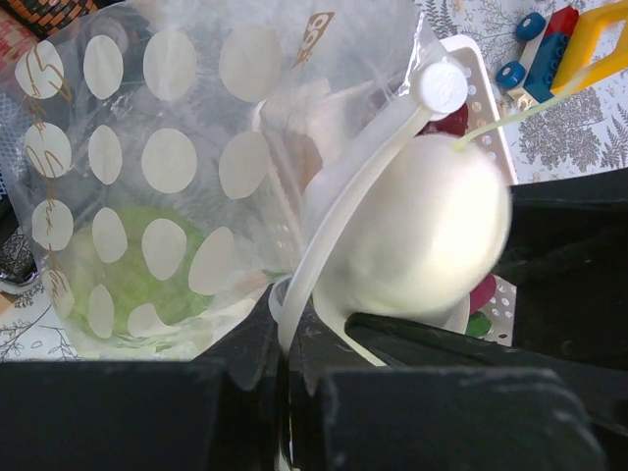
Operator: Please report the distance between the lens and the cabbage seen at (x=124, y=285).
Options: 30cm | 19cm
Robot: 19cm
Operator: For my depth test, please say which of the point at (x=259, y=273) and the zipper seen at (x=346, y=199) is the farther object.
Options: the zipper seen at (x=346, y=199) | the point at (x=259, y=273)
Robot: the point at (x=259, y=273)
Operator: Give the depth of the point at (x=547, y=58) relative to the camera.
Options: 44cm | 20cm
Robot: 44cm
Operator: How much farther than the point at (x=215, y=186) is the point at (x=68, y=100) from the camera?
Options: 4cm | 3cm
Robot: 3cm
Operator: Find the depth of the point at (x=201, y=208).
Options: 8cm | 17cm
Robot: 17cm
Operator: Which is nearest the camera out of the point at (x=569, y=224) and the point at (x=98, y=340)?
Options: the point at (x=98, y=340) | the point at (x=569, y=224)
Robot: the point at (x=569, y=224)
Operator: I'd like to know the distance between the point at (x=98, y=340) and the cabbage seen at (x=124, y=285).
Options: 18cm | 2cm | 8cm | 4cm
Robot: 4cm
